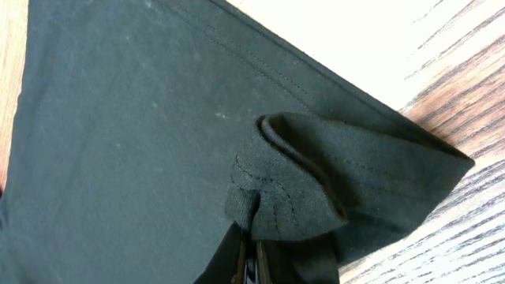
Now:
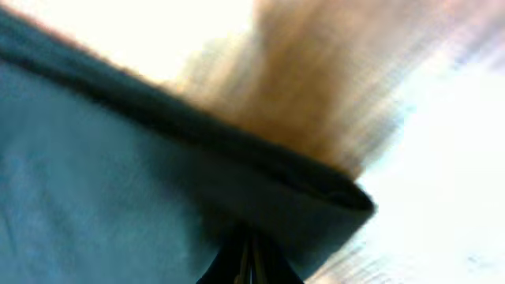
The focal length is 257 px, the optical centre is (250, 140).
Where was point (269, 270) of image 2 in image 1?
on the gripper
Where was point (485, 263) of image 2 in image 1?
out of view
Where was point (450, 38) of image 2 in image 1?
out of view
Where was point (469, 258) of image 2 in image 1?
out of view
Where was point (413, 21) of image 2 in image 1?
out of view
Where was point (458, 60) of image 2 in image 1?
out of view
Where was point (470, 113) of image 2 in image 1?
out of view
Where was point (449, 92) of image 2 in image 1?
out of view
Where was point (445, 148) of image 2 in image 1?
out of view
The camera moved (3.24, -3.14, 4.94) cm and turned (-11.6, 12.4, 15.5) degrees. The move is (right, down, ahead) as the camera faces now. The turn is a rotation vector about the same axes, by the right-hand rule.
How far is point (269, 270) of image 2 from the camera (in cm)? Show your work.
In image 1: it moves with the camera, so can't triangulate
Depth by eye ≈ 5.8 cm
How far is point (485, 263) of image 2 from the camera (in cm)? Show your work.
In image 1: out of view, so can't triangulate
Depth by eye ≈ 8.2 cm
